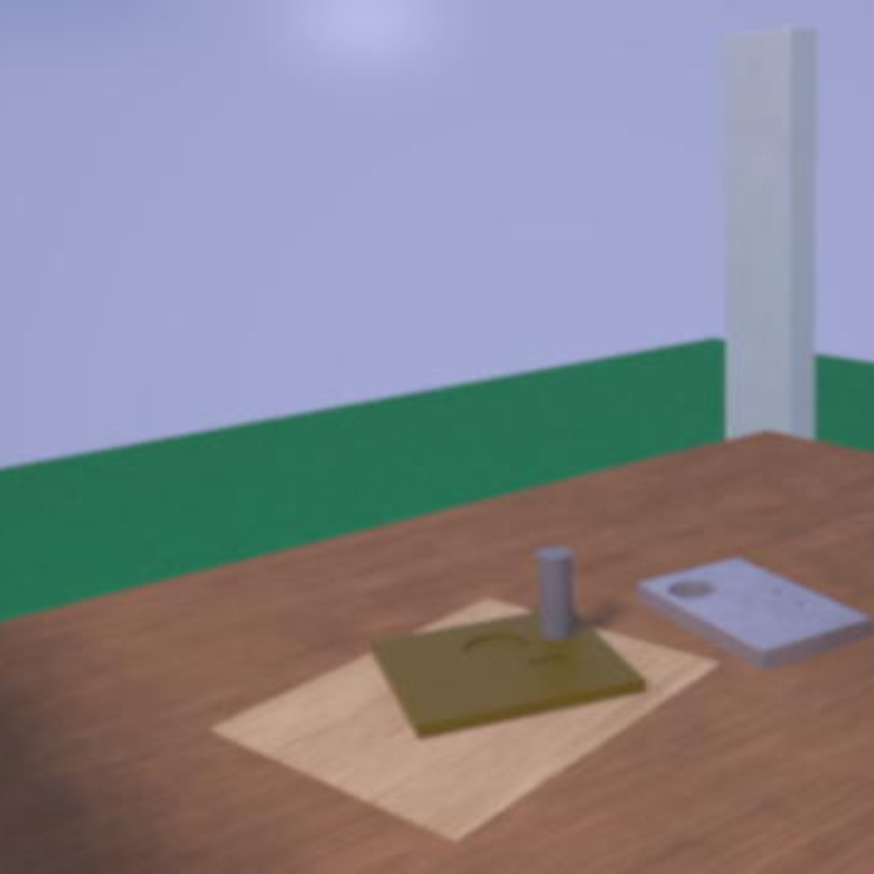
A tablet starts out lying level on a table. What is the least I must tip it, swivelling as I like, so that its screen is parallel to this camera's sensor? approx. 76 degrees
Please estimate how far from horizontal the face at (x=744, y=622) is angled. approx. 1 degree
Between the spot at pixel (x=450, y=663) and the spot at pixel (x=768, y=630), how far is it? approx. 246 mm
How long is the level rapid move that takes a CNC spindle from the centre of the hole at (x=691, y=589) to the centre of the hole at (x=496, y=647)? approx. 186 mm
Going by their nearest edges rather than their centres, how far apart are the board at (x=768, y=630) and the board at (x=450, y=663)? approx. 68 mm
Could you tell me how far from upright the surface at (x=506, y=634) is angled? approx. 85 degrees
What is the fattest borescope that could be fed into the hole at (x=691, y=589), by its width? approx. 40 mm
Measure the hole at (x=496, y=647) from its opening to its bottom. approx. 3 mm
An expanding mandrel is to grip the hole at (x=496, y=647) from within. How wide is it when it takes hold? approx. 51 mm
